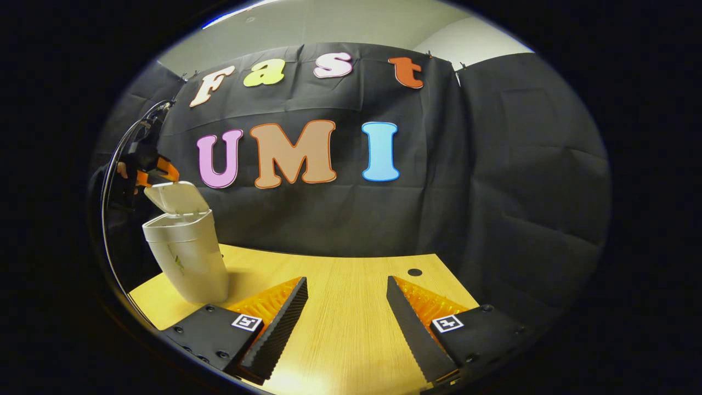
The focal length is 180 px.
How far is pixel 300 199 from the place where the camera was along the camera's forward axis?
0.741m

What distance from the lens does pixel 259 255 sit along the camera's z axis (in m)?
0.718

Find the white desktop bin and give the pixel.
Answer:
[186,258]

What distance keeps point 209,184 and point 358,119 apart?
0.778 metres

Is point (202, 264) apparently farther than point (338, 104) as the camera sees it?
No

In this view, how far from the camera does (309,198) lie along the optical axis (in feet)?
2.428

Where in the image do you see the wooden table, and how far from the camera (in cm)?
[351, 274], 59.9 cm

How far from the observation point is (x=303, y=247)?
79.6 cm

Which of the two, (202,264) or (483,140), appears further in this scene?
(483,140)

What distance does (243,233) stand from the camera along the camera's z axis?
2.560 feet

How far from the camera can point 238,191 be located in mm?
726

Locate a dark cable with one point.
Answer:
(109, 175)

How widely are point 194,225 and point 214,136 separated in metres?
0.623

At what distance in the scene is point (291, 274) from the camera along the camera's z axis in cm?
58.5

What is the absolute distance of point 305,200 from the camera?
74.2 cm

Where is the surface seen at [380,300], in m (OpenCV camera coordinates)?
(0.103, 0.274, 0.451)

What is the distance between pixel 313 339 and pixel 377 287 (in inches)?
11.03

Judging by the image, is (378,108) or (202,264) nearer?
(202,264)

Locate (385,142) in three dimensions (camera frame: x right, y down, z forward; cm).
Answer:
(17.3, -34.3, 68.9)

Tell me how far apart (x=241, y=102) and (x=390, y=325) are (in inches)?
44.78
